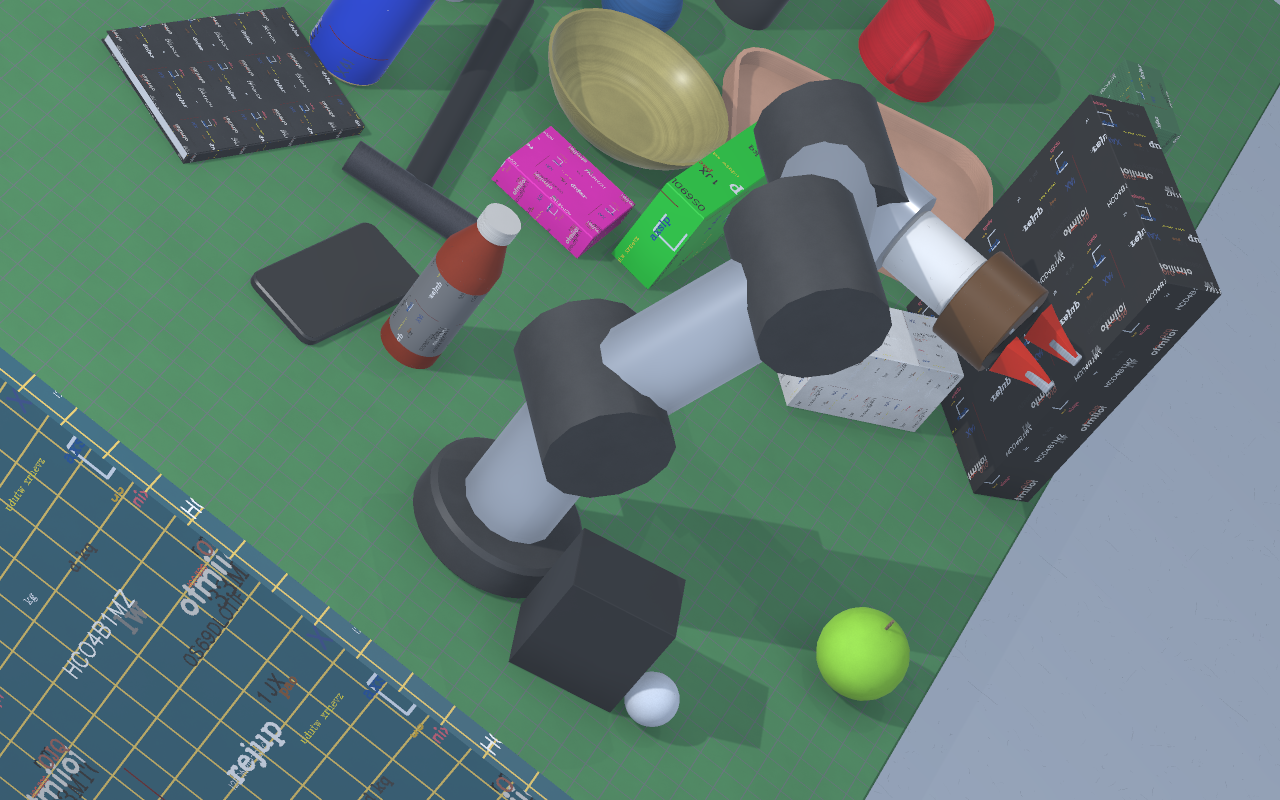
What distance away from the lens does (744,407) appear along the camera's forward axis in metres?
3.44

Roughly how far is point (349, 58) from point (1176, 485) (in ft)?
6.44

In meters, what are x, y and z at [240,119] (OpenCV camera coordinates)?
(-0.305, -0.214, 3.322)

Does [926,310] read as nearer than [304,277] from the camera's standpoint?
No

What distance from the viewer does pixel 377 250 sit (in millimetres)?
3311

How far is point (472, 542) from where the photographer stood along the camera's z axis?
3.12 m

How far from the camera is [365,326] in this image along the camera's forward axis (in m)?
3.26

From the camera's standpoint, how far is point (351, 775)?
8.335 ft

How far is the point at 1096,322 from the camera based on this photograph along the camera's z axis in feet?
11.20

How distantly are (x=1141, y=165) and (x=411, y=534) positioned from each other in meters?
0.69

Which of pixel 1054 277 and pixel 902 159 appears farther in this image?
pixel 902 159

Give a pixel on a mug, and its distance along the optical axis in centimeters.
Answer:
(924, 44), 376.4 centimeters

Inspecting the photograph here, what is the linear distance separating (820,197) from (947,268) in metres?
0.20

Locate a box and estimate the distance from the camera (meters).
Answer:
(563, 191), 3.446 meters

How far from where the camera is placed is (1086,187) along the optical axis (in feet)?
11.31

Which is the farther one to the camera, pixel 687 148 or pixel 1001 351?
pixel 687 148

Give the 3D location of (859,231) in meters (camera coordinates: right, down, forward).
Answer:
(0.153, -0.117, 3.022)

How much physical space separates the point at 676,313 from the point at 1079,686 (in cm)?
186.6

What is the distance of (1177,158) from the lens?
13.105 ft
